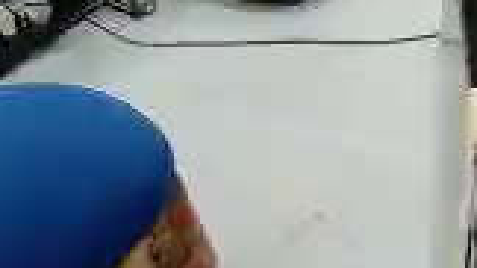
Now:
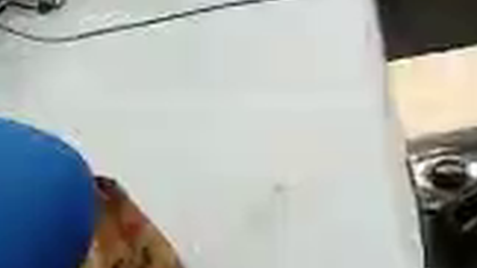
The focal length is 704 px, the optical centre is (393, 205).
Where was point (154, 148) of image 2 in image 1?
[210, 158]
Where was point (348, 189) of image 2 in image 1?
[382, 229]
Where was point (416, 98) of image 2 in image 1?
out of view
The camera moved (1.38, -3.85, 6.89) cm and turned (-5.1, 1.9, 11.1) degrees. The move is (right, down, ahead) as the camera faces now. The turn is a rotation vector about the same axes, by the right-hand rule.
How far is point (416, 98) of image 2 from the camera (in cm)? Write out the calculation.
In image 1: out of view, so can't triangulate
Depth by eye ≈ 27.0 cm
